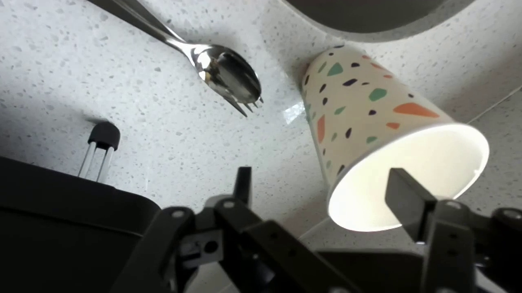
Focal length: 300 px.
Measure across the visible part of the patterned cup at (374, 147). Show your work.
Physical span ≈ 8.3 cm
Edges: (329, 215), (413, 92)
Apparent span = √((413 − 329)² + (215 − 92)²) = 149 px
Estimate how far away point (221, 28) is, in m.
0.197
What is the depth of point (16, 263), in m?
0.137
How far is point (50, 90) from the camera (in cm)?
20.4
